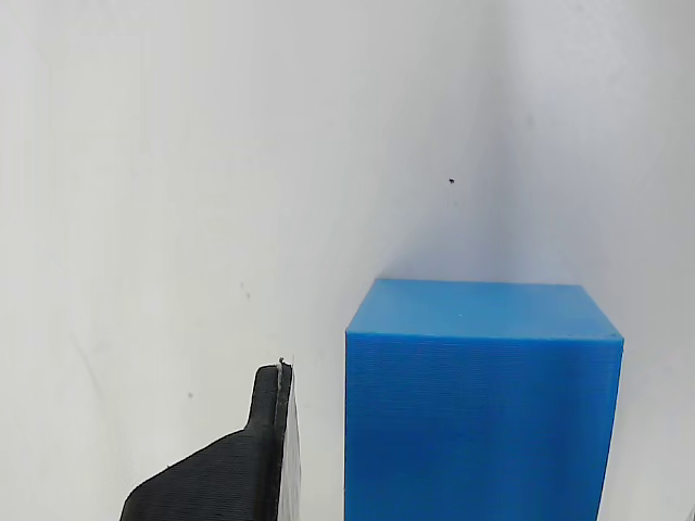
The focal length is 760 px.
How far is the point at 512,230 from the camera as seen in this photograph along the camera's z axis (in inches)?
7.35

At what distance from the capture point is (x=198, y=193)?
0.638 feet

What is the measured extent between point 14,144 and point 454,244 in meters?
0.13

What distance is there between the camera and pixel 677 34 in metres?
0.17

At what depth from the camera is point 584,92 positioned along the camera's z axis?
0.584 ft

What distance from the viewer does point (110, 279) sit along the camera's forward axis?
7.96 inches

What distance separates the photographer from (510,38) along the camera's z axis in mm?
178

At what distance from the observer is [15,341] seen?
21.0cm

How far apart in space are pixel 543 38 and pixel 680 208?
57 mm

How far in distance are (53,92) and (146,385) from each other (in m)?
0.09

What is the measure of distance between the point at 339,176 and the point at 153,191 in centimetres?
5.1

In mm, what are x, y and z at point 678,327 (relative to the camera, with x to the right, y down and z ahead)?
(84, 17, 186)

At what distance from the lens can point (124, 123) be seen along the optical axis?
0.19m

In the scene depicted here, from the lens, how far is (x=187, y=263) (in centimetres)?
19.8

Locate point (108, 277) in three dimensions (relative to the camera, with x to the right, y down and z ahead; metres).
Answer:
(-0.074, 0.004, 0.202)

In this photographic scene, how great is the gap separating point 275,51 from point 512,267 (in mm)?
82

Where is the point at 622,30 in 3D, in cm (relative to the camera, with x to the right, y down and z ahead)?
(6.6, -6.0, 17.3)

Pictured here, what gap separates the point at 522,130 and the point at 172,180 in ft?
0.30
